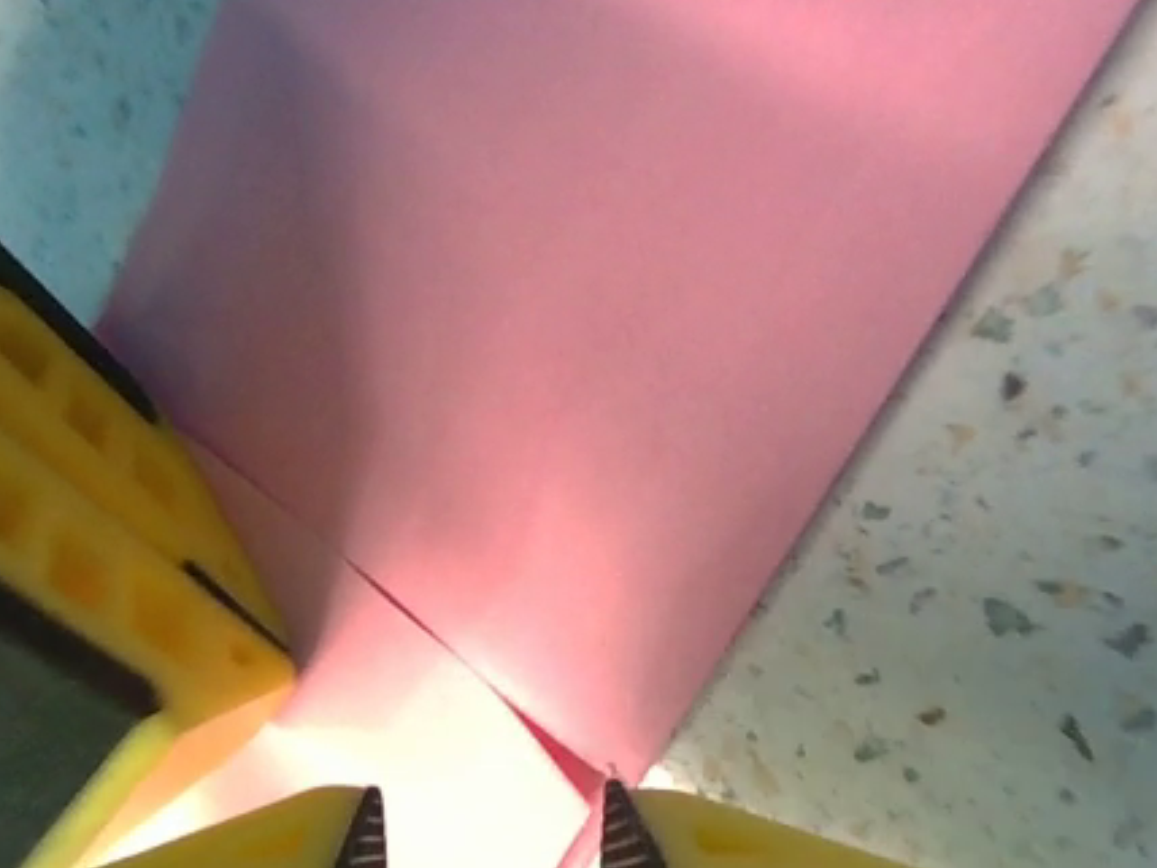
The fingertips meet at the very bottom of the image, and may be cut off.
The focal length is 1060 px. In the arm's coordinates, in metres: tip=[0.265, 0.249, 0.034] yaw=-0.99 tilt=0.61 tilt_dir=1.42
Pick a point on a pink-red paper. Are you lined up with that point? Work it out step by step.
Pink-red paper: pixel (617, 117)
Where the gripper would land if lowered straight down: (608, 744)
Offset right in the image ≈ 0.002 m
Offset up in the image ≈ 0.067 m
Image right, in the arm's axes = (cos(yaw), sin(yaw)) = (cos(-0.99), sin(-0.99)) = (0.549, -0.836)
Image up, in the arm's axes = (-sin(yaw), cos(yaw)) = (0.836, 0.549)
Move = offset right × image right + offset up × image up = 0.002 × (0.549, -0.836) + 0.067 × (0.836, 0.549) = (0.057, 0.035) m
Target = tip + move = (0.265, 0.249) + (0.057, 0.035) = (0.322, 0.284) m
Distance to move = √(0.057² + 0.035²) = 0.067 m
Lined up (within 0.02 m)? 0.067 ≥ 0.02, so no
